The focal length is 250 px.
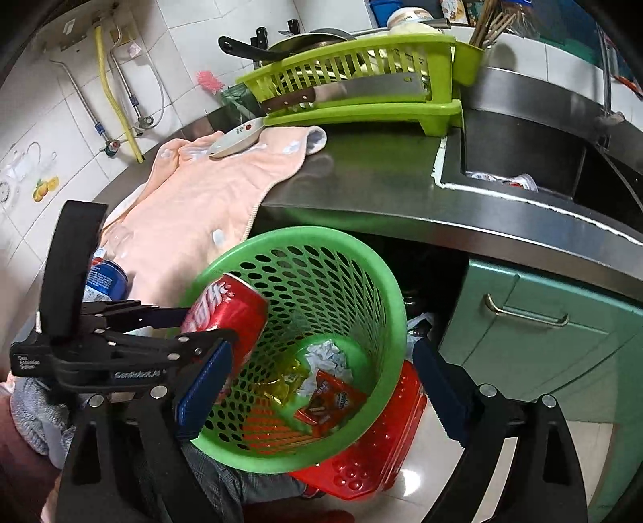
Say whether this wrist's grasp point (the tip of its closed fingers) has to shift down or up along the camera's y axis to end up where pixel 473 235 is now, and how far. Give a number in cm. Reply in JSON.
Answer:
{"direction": "up", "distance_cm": 7.3}

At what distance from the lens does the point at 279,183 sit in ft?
1.136

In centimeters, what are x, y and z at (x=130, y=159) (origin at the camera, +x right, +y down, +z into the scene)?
(-60.1, -36.1, 54.4)

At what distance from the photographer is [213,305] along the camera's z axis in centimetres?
18.8

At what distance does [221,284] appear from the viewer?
197mm

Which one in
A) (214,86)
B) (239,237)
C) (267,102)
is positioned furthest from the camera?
(214,86)

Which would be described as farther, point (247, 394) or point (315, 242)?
point (247, 394)

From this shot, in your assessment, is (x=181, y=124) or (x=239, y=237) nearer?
(x=239, y=237)

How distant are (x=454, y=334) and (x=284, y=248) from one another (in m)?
0.291

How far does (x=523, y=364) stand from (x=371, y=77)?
0.539m

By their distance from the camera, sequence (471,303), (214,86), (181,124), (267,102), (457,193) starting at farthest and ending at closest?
(181,124) → (214,86) → (267,102) → (471,303) → (457,193)

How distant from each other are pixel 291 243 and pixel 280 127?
0.275 m

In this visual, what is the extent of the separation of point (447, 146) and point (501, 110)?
0.338 meters

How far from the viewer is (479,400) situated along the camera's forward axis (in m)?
0.064

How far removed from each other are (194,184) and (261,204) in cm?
24.7

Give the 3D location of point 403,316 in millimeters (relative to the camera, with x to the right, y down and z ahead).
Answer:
(69, 35, 196)

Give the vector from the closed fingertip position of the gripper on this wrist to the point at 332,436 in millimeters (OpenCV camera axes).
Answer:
(7, 81, 23)

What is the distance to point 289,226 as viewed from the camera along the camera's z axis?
32.5 cm

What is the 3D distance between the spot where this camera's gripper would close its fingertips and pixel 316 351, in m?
0.323

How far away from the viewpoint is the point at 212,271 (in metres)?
0.309

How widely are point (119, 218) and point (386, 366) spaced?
2.421 ft

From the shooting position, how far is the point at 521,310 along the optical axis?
0.229m

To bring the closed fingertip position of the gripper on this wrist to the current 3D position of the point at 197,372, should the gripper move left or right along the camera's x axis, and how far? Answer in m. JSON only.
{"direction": "left", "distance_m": 0.049}

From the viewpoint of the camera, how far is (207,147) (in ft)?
2.031

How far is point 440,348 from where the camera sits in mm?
399

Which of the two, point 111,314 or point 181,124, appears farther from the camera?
point 181,124

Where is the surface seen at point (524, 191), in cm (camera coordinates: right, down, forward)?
(23.6, -9.6, 20.2)
